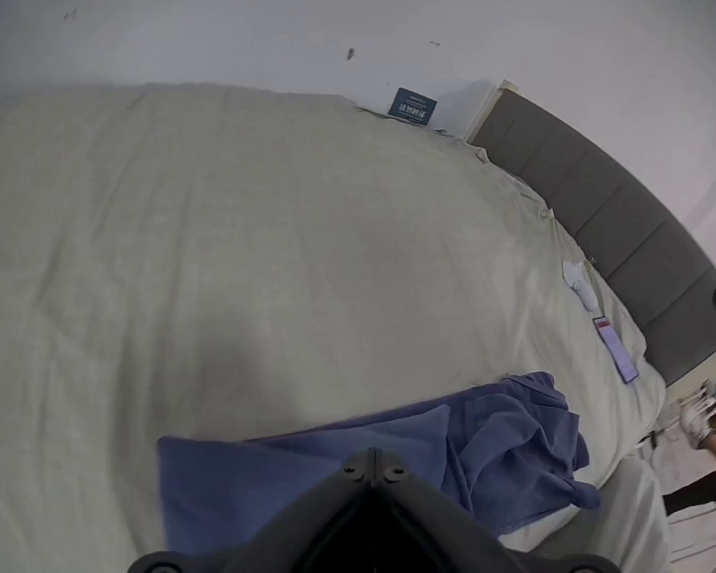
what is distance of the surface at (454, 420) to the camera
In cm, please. Its depth is about 25.7 cm.
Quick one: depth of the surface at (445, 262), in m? 0.448 m, roughly.
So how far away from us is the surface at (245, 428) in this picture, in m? The surface at (245, 428) sits about 0.207 m away.
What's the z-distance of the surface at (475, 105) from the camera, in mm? Depth: 1104 mm.
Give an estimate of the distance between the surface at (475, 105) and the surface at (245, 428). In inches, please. About 54.4 in.
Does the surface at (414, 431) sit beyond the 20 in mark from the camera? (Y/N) N
